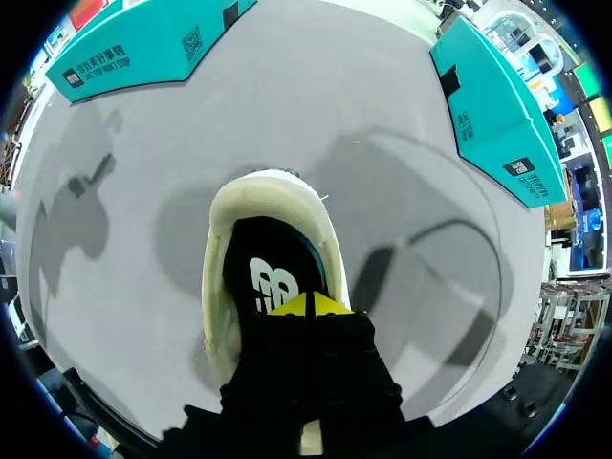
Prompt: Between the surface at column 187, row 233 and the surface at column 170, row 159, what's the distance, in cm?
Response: 8.3

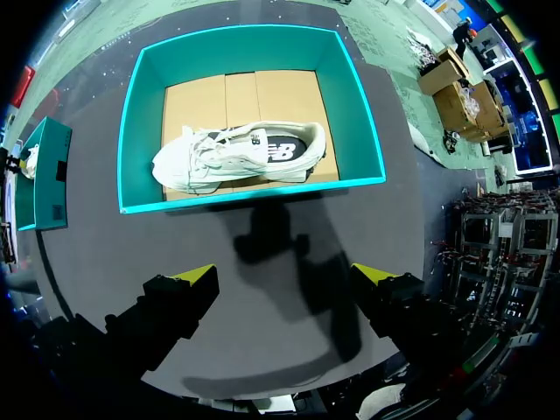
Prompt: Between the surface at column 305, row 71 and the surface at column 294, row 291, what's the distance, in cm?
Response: 49.4

